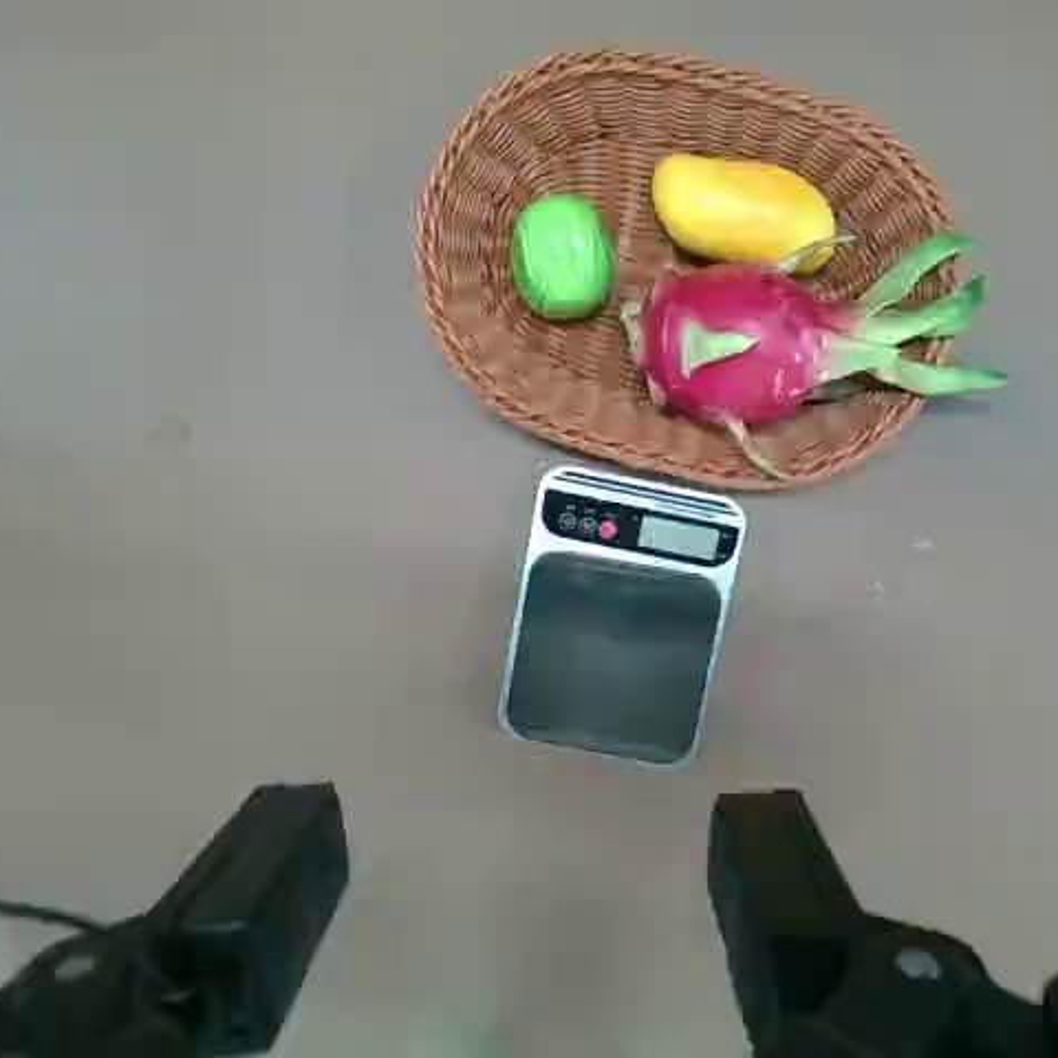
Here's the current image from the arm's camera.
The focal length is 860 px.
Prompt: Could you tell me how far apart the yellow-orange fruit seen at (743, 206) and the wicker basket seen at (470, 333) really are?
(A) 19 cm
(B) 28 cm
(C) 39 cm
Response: A

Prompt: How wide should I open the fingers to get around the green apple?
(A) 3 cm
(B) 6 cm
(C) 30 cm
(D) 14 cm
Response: B

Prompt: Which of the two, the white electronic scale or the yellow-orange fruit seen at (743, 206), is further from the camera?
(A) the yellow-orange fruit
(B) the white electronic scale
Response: B

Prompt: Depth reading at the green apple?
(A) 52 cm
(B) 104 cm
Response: A

